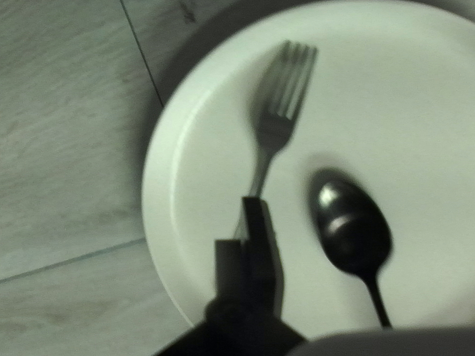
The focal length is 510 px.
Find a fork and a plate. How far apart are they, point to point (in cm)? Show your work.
Fork: at (287, 76), depth: about 29.5 cm
Plate: at (434, 119), depth: about 28.2 cm
Offset across the image: about 8.4 cm
Depth offset = 29.5 - 28.2 = 1.3 cm
Straight-line distance = sqrt(offset across the image^2 + depth offset^2) = sqrt(8.4^2 + 1.3^2) = 8.5 cm
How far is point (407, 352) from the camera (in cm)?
8.0
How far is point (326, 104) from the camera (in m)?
0.299
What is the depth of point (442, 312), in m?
0.316
